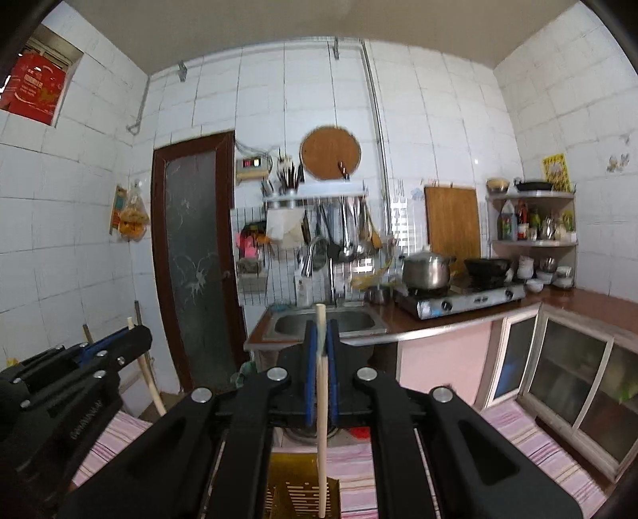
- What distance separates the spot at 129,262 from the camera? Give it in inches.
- 56.1in
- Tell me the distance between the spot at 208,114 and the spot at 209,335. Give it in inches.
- 60.4in
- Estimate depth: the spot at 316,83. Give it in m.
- 1.347m
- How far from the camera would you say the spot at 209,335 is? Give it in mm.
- 1518mm
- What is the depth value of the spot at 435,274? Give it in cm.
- 105.8cm
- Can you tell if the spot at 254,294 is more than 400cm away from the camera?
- No
